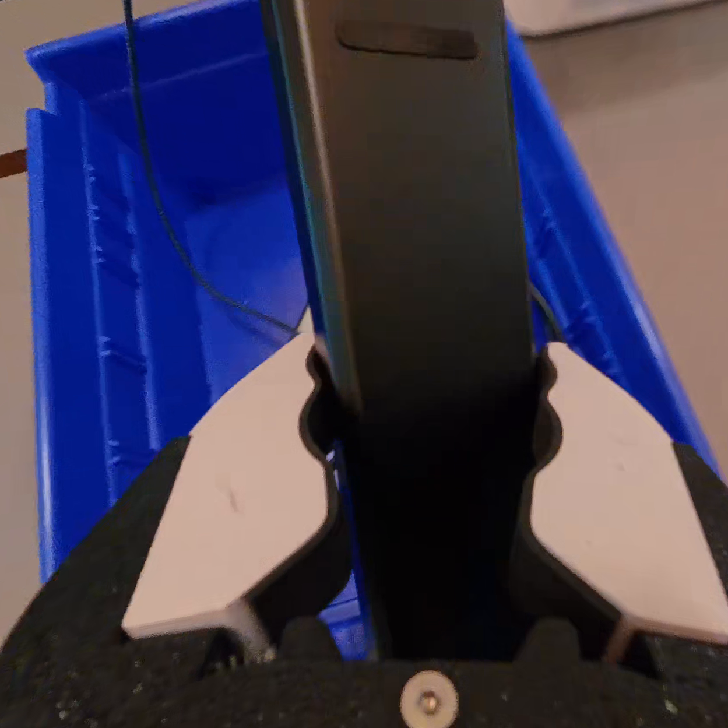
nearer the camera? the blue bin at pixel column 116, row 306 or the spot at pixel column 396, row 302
The spot at pixel column 396, row 302.
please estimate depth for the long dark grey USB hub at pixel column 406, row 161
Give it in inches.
~3.8 inches.
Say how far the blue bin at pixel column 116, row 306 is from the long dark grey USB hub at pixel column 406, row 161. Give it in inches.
~7.2 inches.
